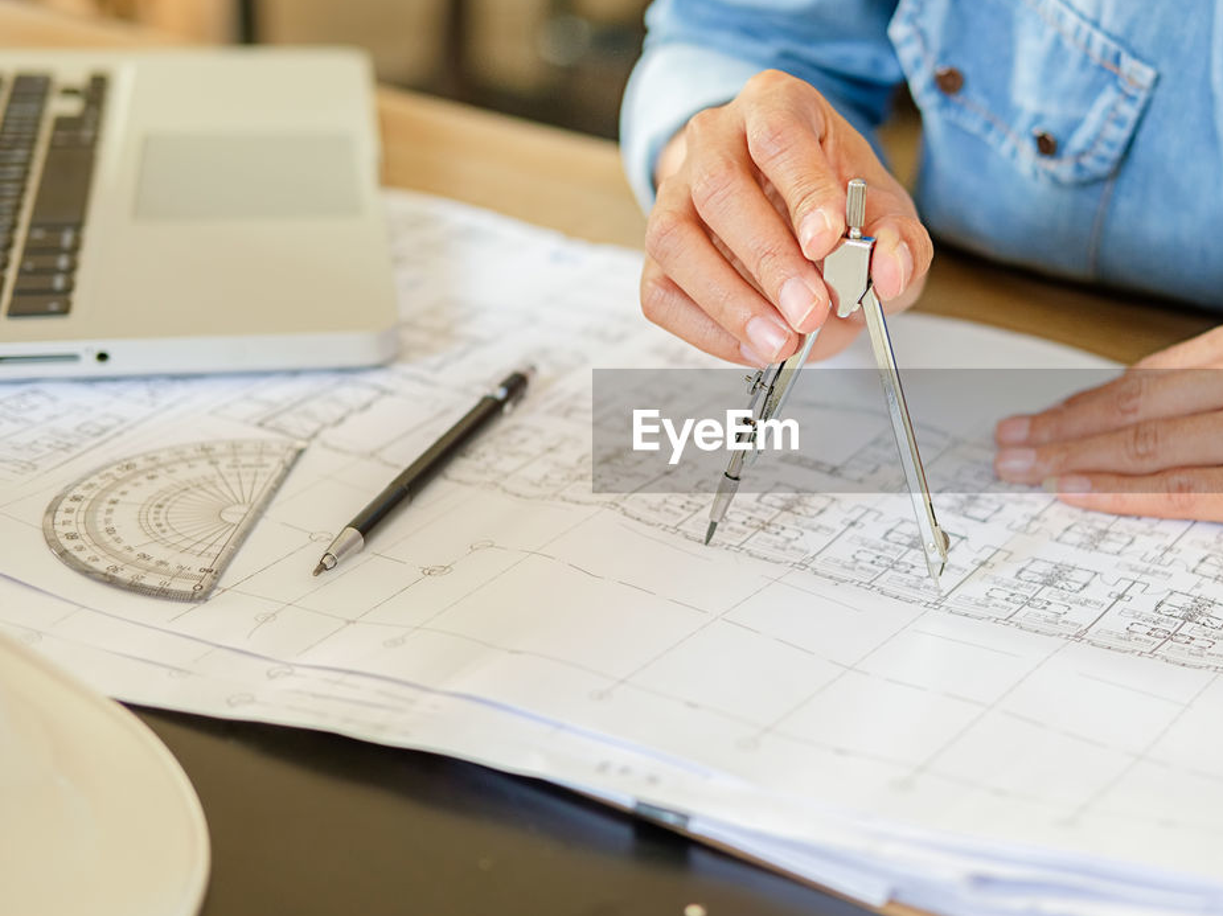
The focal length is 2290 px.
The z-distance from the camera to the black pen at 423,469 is 737 millimetres.
